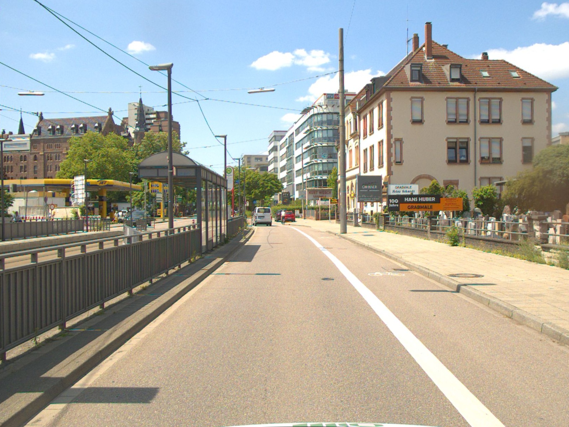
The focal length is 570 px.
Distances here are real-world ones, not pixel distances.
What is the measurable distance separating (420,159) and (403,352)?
147 ft

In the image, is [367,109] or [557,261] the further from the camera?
[367,109]

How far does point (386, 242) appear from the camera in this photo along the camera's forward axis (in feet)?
79.4

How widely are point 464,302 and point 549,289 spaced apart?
64.8 inches

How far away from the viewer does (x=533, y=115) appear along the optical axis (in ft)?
164

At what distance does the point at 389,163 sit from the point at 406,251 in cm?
3098

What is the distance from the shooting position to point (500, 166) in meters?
49.8

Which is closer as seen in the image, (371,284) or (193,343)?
(193,343)

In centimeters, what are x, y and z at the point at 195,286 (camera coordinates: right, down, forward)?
(-176, 138, 1143)

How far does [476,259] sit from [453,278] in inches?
151

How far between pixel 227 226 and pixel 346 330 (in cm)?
1835

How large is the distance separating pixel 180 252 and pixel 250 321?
20.3ft

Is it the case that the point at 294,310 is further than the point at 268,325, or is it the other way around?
the point at 294,310

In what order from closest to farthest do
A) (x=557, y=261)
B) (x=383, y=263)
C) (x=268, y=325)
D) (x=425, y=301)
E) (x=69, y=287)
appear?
1. (x=69, y=287)
2. (x=268, y=325)
3. (x=425, y=301)
4. (x=557, y=261)
5. (x=383, y=263)

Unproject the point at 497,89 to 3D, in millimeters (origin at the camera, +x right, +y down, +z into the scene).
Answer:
(18675, -10385, 49561)

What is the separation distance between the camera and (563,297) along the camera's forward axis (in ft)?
29.7

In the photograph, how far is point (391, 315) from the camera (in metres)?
8.43

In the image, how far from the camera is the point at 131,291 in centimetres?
966

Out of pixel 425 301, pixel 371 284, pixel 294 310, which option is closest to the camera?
pixel 294 310

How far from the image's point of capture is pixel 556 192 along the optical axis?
35.1 meters

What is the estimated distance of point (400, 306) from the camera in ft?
29.8

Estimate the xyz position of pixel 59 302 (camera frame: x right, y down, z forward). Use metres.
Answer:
(-2.58, 0.97, 6.69)

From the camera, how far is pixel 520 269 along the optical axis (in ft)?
42.6
